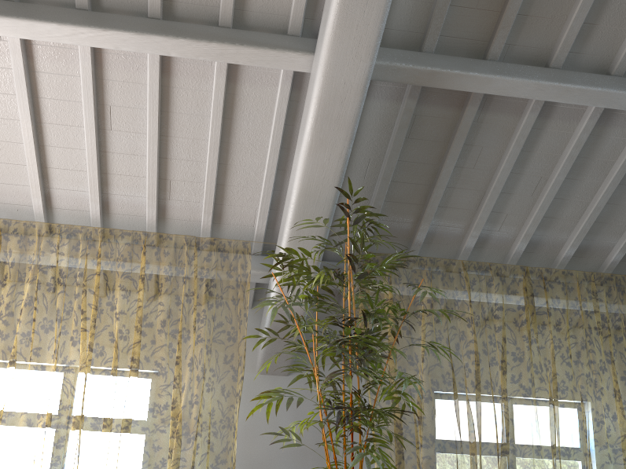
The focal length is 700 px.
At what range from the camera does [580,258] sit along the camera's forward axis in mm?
6014

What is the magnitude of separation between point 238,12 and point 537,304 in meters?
8.02

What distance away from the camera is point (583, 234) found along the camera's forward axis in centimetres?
571

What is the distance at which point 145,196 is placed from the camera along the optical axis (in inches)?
208

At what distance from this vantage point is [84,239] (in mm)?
12612

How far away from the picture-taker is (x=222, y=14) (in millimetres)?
4194

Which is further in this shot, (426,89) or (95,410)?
(95,410)

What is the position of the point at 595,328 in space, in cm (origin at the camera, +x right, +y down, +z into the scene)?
(430, 144, 1081)

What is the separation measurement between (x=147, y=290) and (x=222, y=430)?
117 inches

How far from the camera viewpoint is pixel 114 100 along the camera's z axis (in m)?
4.66

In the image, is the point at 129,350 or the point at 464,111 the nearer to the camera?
the point at 464,111

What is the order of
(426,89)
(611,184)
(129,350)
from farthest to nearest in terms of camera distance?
(129,350) → (611,184) → (426,89)

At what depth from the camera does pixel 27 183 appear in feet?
16.9

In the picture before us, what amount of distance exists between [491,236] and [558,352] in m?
5.72

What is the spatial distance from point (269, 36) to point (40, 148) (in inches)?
74.9

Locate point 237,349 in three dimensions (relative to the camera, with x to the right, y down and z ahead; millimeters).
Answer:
(-1316, 1988, 12024)

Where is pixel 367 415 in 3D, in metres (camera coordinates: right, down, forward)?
(0.31, 1.04, 4.04)

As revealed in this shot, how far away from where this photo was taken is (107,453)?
16.4 m

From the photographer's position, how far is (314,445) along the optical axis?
5936 mm

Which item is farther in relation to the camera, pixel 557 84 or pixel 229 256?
pixel 229 256

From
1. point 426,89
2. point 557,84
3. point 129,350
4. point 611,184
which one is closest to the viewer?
point 557,84

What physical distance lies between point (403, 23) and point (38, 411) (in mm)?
10189

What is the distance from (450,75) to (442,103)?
47cm
